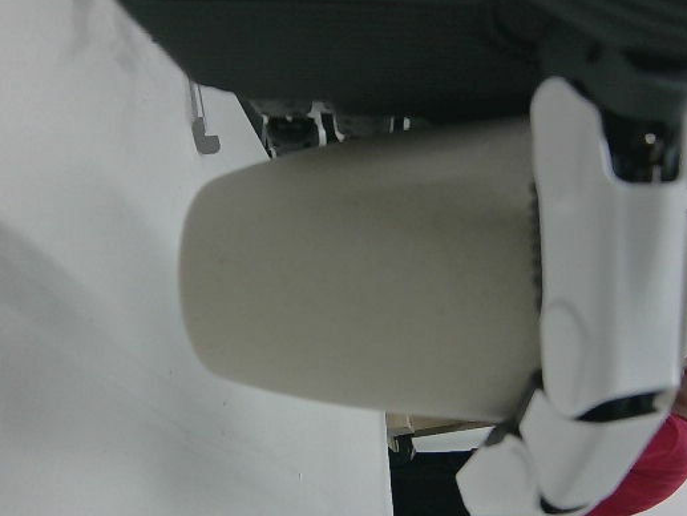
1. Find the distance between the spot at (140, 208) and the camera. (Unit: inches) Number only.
17.7
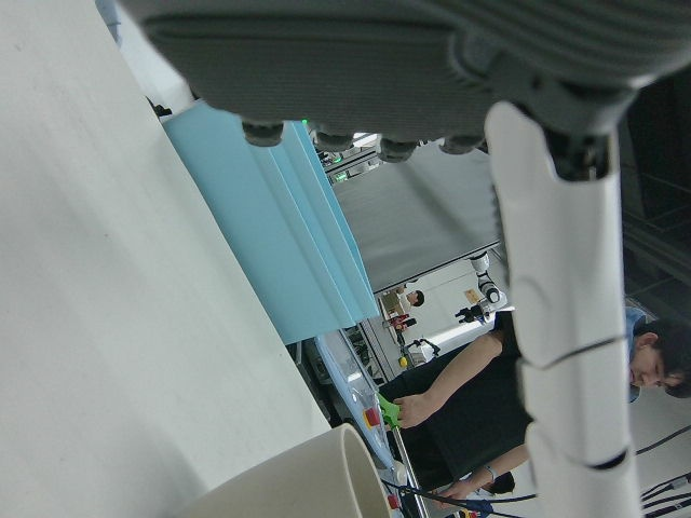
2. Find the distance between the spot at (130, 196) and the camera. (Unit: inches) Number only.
14.8
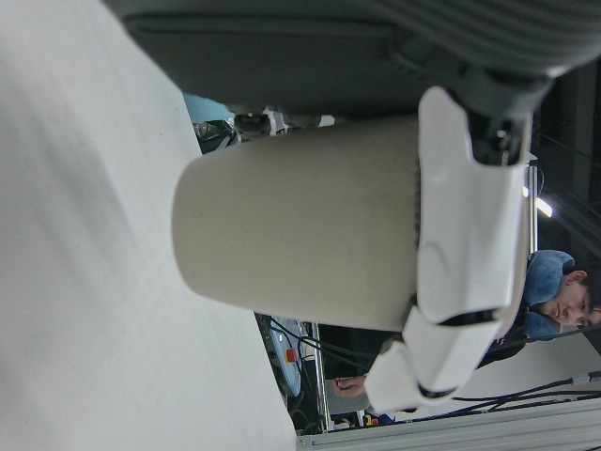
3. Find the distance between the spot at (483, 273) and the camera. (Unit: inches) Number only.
3.1
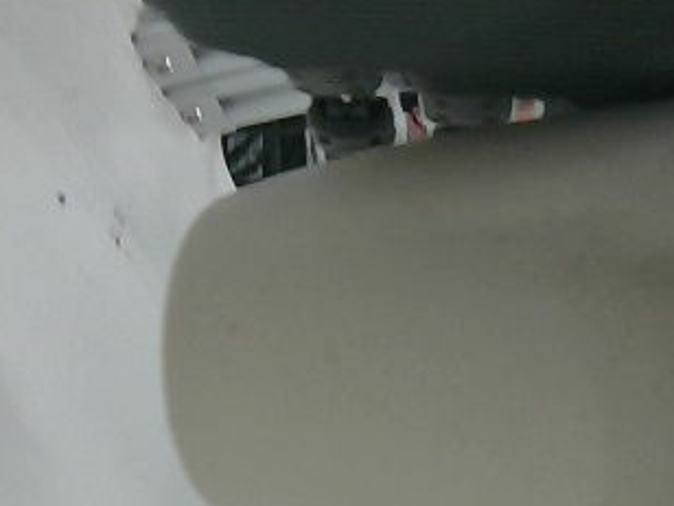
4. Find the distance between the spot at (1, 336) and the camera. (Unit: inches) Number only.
14.4
